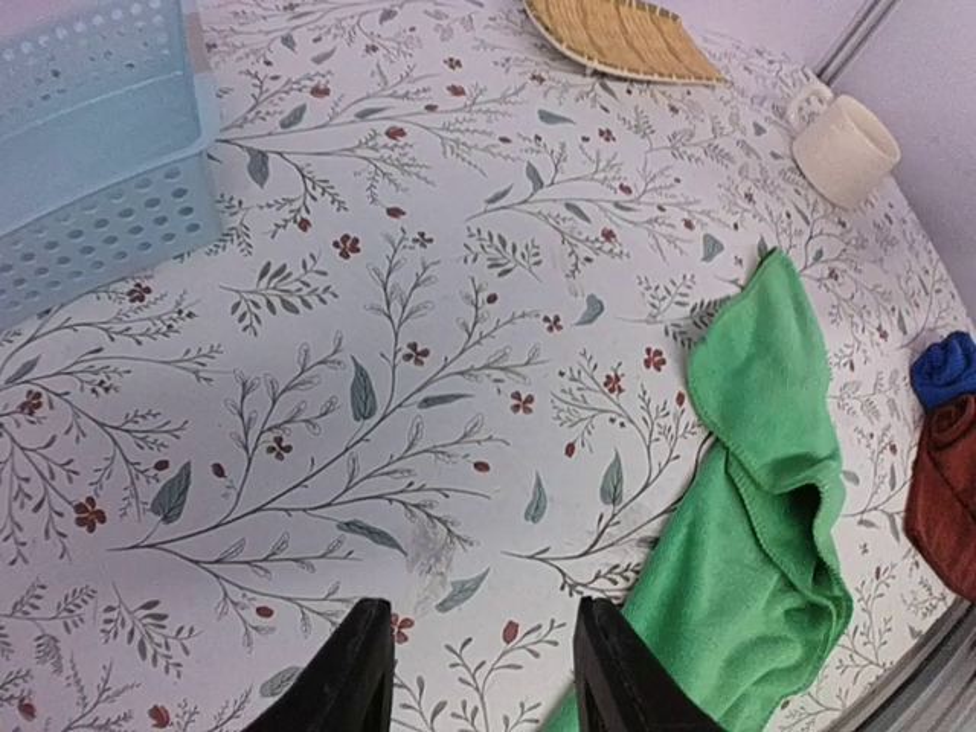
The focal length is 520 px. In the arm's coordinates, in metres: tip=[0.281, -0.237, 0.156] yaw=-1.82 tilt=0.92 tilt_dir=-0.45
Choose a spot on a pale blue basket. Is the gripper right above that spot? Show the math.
Pale blue basket: pixel (110, 121)
Where the gripper would land: (408, 604)
Error right in the image ≈ -0.252 m
Error up in the image ≈ 0.295 m
Image right, in the arm's axes = (cos(yaw), sin(yaw)) = (cos(-1.82), sin(-1.82)) = (-0.247, -0.969)
Image up, in the arm's axes = (-sin(yaw), cos(yaw)) = (0.969, -0.247)
Move = error right × image right + error up × image up = -0.252 × (-0.247, -0.969) + 0.295 × (0.969, -0.247) = (0.348, 0.171) m
Target = tip + move = (0.281, -0.237) + (0.348, 0.171) = (0.629, -0.066) m
Distance to move = √(0.348² + 0.171²) = 0.388 m
Lined up (within 0.02 m)? 0.388 ≥ 0.02, so no
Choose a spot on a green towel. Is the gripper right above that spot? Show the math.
Green towel: pixel (740, 598)
Where the gripper would land: (408, 604)
Error right in the image ≈ 0.183 m
Error up in the image ≈ -0.009 m
Image right, in the arm's axes = (cos(yaw), sin(yaw)) = (cos(-1.82), sin(-1.82)) = (-0.247, -0.969)
Image up, in the arm's axes = (-sin(yaw), cos(yaw)) = (0.969, -0.247)
Move = error right × image right + error up × image up = 0.183 × (-0.247, -0.969) + (-0.009) × (0.969, -0.247) = (-0.054, -0.175) m
Target = tip + move = (0.281, -0.237) + (-0.054, -0.175) = (0.227, -0.412) m
Distance to move = √((-0.054)² + (-0.175)²) = 0.183 m
Lined up (within 0.02 m)? 0.183 ≥ 0.02, so no
